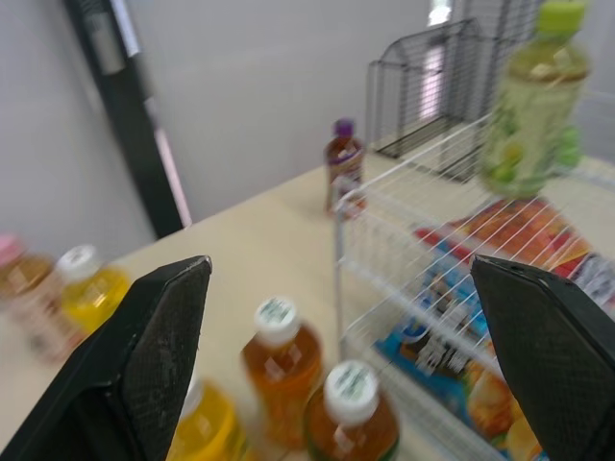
Does the surface at (97, 73) appear deeper in the image than the surface at (537, 330)? Answer: Yes
How far back from the lens is the surface at (543, 154)? Answer: Roughly 306 mm
Tell me: the surface at (80, 117) or the surface at (184, 190), which is nearer the camera? Answer: The surface at (80, 117)
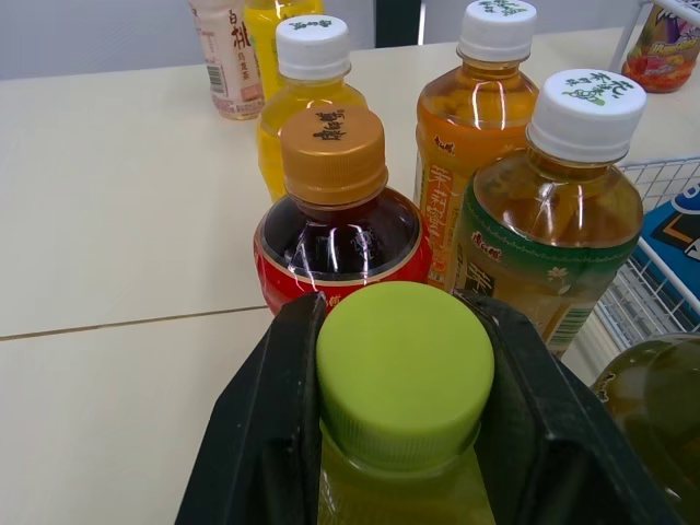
Does the surface at (387, 352) appear deeper in the image than the surface at (623, 327)? Answer: No
How far back from the lens is the surface at (374, 410)? Answer: Roughly 66 mm
Tell me: the surface at (283, 276) or the surface at (483, 428), which is nearer the camera? Answer: The surface at (483, 428)
